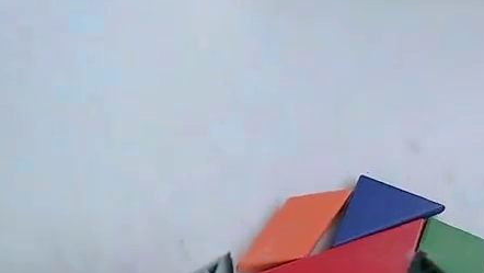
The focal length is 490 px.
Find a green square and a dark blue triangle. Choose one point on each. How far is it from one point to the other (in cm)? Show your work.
Green square: at (460, 252), depth ≈ 22.7 cm
Dark blue triangle: at (379, 206), depth ≈ 23.9 cm
Offset in the image plane ≈ 4.0 cm
Depth offset = 23.9 - 22.7 = 1.2 cm
Straight-line distance = sqrt(offset in the image plane^2 + depth offset^2) = sqrt(4.0^2 + 1.2^2) = 4.2 cm
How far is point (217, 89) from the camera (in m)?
0.29
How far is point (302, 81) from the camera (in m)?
0.29
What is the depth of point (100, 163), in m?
0.26
